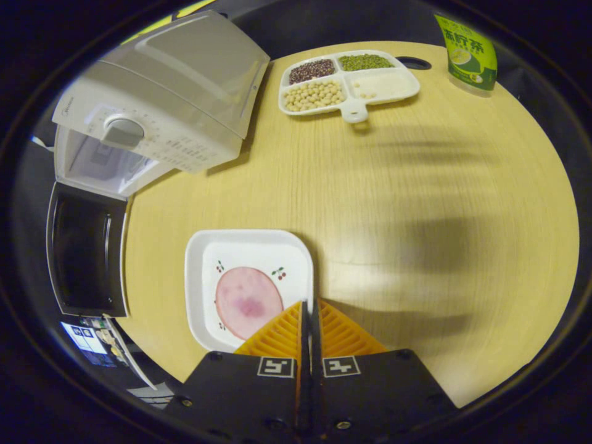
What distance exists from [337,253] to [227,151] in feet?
0.490

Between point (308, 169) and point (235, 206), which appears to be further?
point (235, 206)

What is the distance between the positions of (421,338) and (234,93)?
32.1 cm

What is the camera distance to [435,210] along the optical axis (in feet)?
0.386

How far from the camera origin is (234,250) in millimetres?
179

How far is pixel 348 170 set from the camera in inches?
6.02

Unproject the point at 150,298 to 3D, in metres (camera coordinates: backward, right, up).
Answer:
(-0.259, -0.268, -0.155)

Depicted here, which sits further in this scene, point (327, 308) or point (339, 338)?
point (327, 308)

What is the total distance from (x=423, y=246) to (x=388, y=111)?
0.143 metres

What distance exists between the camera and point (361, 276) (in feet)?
0.433

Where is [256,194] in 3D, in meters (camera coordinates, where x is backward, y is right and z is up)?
(-0.188, -0.038, 0.030)

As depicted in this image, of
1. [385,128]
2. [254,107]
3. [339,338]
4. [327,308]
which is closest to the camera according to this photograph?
[339,338]

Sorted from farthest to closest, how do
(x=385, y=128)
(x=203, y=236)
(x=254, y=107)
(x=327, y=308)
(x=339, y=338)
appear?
(x=254, y=107) → (x=203, y=236) → (x=385, y=128) → (x=327, y=308) → (x=339, y=338)

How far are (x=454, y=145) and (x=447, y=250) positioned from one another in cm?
10.2

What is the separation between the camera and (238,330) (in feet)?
0.510

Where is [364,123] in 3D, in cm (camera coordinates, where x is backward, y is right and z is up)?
(-15.4, 6.2, 10.5)

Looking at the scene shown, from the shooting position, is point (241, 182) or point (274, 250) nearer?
point (274, 250)

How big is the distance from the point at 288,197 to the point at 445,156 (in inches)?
5.63

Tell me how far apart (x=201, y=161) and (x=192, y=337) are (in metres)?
0.252

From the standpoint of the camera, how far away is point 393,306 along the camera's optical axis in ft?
0.382

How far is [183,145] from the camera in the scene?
0.493 feet

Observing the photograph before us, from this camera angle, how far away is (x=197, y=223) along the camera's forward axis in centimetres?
22.2

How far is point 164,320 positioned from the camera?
0.755 feet
